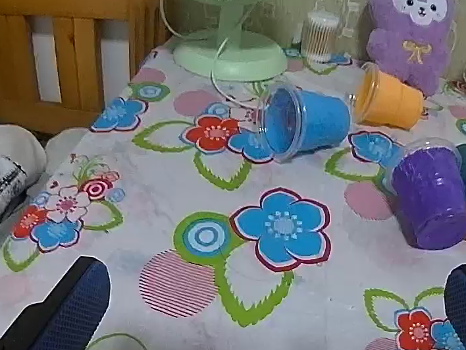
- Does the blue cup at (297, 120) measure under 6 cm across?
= No.
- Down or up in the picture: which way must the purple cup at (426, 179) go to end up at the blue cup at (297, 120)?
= up
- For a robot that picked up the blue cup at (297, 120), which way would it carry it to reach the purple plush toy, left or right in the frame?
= right
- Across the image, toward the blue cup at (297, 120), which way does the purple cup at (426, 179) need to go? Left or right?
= left
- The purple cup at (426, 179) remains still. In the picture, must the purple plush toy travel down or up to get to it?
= down
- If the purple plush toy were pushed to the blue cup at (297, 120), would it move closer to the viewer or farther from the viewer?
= closer
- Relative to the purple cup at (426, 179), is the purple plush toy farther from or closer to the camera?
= farther
